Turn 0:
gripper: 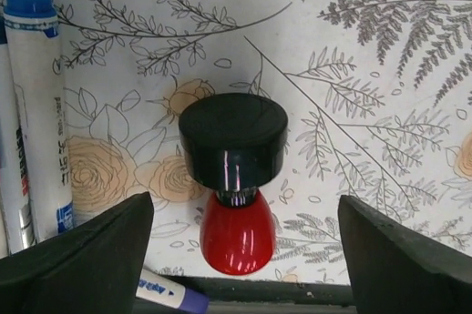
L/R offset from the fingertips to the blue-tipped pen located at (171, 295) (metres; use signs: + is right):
-0.04
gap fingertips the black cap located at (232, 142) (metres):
0.03
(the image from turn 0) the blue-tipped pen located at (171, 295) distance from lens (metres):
0.21
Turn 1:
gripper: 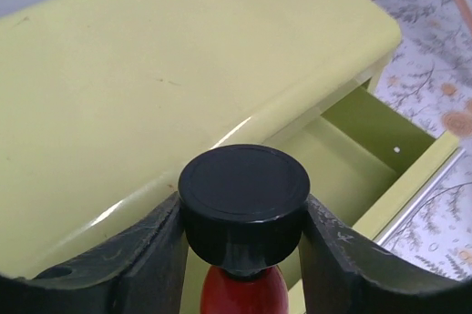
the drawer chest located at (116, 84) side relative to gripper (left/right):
left
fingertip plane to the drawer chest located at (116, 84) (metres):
0.07
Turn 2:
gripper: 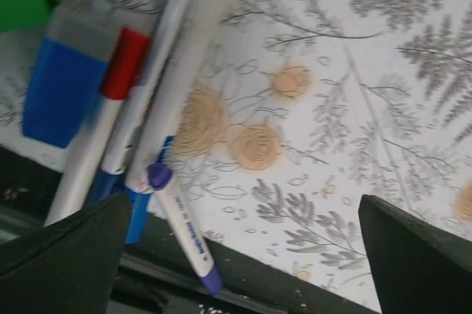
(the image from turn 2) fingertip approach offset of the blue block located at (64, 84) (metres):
0.02
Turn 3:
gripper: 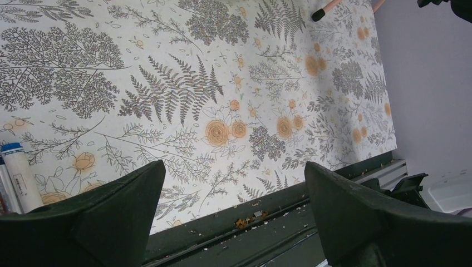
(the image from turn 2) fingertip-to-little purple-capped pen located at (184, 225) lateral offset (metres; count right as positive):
-0.03
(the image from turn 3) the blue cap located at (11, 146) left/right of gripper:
left
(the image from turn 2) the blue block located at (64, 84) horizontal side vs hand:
left
